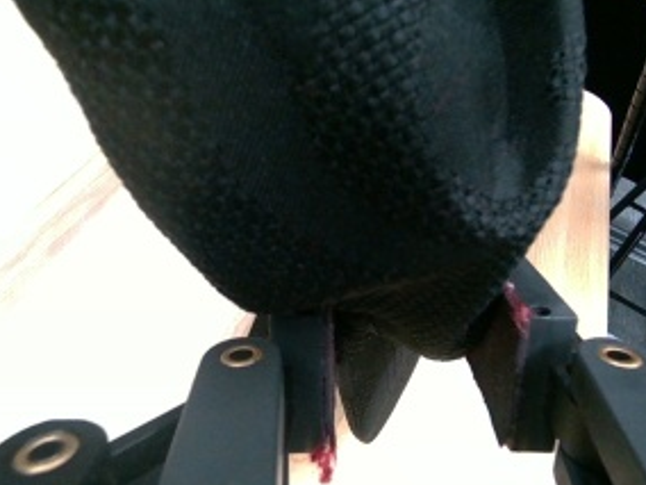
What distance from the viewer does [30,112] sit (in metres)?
0.292

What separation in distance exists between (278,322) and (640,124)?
34.2cm

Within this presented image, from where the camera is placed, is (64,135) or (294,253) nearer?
(294,253)

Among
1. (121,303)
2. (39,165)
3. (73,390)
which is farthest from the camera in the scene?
(39,165)

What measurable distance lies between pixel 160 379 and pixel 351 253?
17.9 cm

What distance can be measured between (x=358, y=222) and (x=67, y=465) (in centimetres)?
4.4

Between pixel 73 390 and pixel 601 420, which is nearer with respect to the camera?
pixel 601 420

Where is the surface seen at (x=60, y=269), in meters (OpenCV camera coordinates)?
(-0.124, 0.013, 0.240)

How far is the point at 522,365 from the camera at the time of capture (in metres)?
0.074

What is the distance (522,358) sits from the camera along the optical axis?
0.074 meters

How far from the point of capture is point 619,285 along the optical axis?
108.1cm

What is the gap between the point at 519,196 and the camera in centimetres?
6.7

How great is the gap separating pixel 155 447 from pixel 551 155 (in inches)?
2.61

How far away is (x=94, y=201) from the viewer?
0.875ft

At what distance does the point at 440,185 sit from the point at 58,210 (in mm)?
249

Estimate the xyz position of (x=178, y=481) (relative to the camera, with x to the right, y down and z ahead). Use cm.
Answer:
(-1.5, 2.5, 5.1)

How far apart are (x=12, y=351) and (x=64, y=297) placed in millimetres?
31

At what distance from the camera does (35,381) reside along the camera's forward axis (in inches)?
8.20

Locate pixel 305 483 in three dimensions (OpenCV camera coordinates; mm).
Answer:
(-7, 99, 200)

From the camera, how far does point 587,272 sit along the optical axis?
299 millimetres

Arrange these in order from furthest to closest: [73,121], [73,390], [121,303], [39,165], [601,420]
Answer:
1. [73,121]
2. [39,165]
3. [121,303]
4. [73,390]
5. [601,420]

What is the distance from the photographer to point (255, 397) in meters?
0.063
